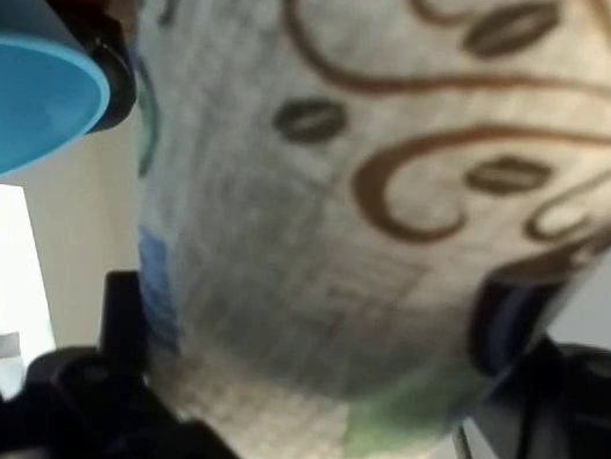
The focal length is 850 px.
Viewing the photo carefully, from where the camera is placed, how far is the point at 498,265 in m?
0.100

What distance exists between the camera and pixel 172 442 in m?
0.099

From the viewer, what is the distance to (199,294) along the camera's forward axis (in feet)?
0.379

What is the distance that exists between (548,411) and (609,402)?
0.037 ft

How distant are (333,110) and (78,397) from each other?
57 mm

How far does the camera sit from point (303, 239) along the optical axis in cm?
10.0

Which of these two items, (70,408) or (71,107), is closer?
(70,408)

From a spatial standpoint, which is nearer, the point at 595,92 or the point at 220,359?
the point at 595,92

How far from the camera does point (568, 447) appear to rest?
0.349ft

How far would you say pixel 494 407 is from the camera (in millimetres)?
150

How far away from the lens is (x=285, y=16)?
7.9cm

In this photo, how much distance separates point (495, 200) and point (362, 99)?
0.018m

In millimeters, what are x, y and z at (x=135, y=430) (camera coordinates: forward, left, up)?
(103, 21, -25)

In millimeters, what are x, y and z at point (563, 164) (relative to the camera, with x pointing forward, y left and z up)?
(88, -24, 6)

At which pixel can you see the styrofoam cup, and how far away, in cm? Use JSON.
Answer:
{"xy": [418, 69], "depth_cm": 7.9}

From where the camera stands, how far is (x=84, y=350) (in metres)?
0.128

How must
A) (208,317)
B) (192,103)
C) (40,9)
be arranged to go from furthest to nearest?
(40,9), (208,317), (192,103)
